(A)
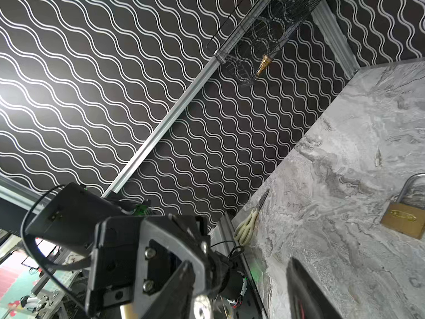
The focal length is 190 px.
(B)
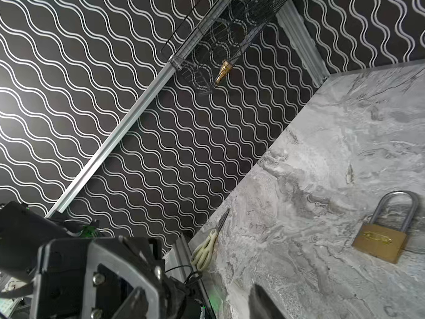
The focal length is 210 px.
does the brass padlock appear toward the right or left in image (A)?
right

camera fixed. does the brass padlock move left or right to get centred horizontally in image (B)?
left

